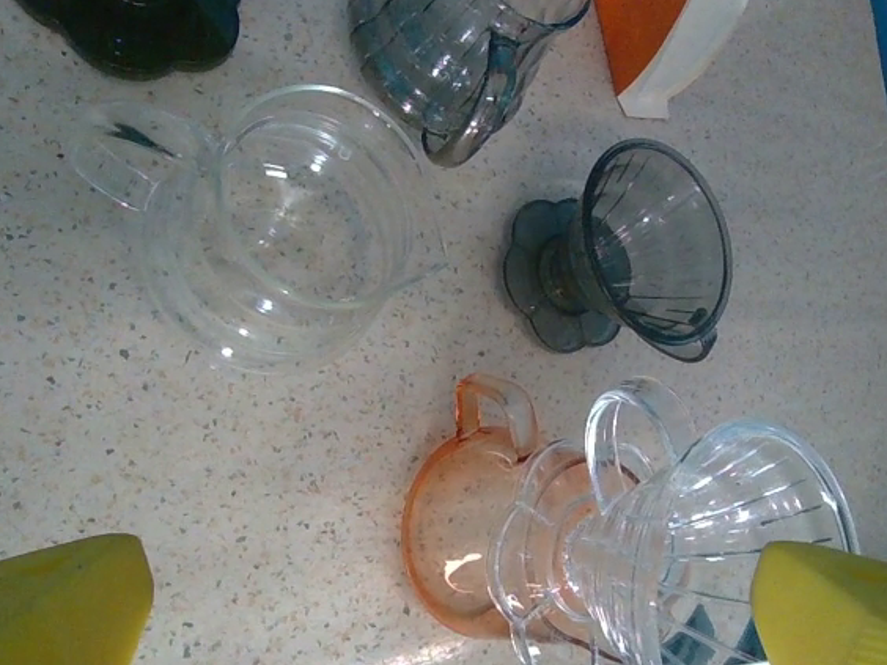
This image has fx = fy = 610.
If a laser pointer's dot moved from the smoky grey dripper seen at (645, 246) to the translucent orange server seen at (464, 521) on a screen displaying this picture, would it travel right or left?
=> left
In a horizontally mirrored copy of this shot, the smoky grey dripper seen at (645, 246) sits on which side of the ribbed grey jug seen at (456, 41), right or left?
=> left
If the image were displayed upside down on a monitor, which of the ribbed grey jug seen at (456, 41) or the translucent orange server seen at (464, 521) would a viewer see further down the screen?
=> the ribbed grey jug
